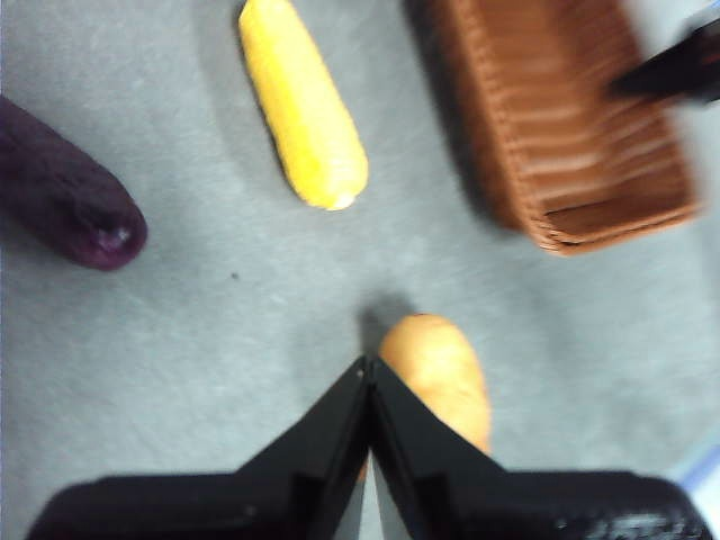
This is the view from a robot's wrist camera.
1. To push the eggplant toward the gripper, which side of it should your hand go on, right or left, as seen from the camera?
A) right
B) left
B
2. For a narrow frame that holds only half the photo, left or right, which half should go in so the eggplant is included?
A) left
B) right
A
